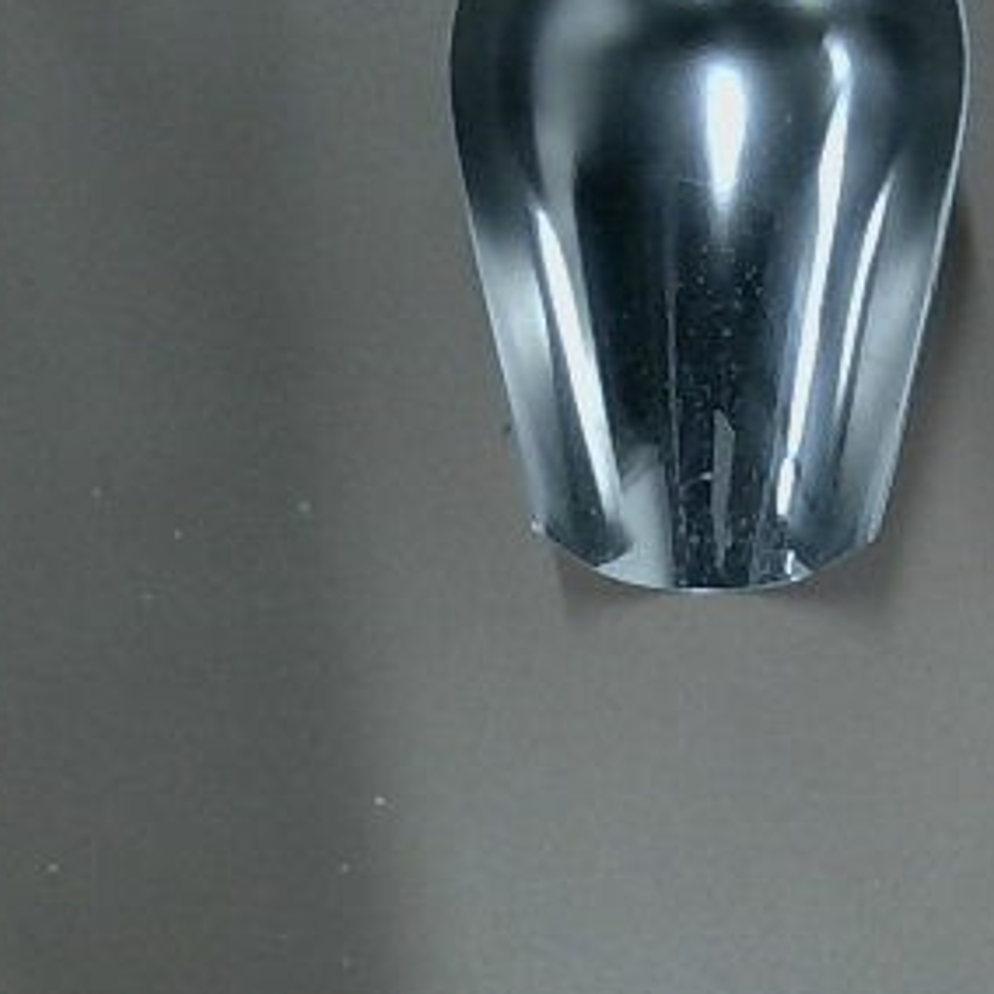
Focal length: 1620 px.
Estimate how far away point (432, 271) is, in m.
0.339
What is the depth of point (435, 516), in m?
0.341
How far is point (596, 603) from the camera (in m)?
0.343
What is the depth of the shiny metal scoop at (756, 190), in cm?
30.7
